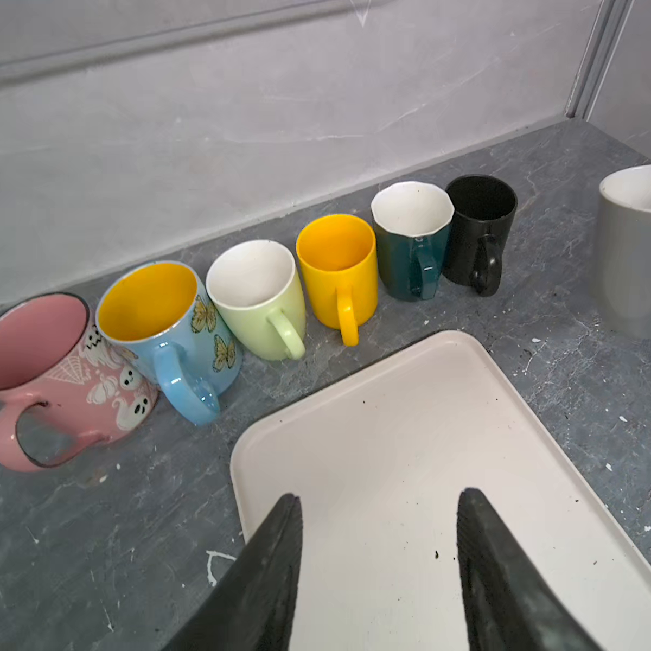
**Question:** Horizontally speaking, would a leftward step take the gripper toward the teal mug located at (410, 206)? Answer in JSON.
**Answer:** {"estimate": false}

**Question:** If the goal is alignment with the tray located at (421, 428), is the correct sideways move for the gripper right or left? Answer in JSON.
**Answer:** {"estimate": "right"}

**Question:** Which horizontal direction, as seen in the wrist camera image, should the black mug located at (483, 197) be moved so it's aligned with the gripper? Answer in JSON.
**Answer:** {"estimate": "left"}

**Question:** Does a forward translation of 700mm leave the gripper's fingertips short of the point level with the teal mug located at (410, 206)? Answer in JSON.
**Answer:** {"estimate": false}

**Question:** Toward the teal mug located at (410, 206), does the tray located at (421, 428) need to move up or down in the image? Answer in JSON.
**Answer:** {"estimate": "up"}

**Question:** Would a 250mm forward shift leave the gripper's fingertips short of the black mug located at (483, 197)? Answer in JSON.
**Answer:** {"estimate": true}

